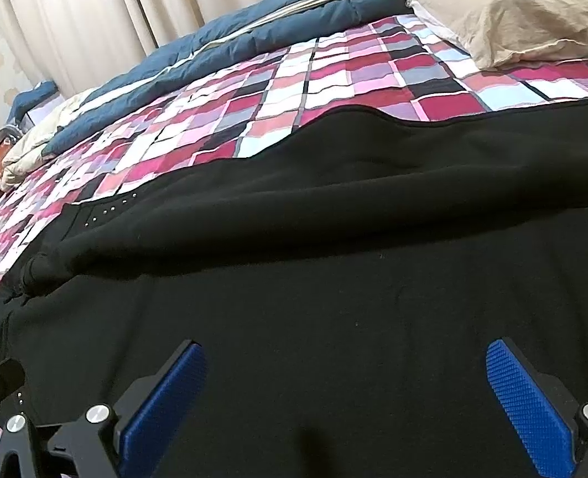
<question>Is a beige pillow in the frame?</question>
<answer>Yes.</answer>
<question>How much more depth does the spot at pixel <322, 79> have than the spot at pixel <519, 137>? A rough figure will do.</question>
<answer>279 millimetres.</answer>
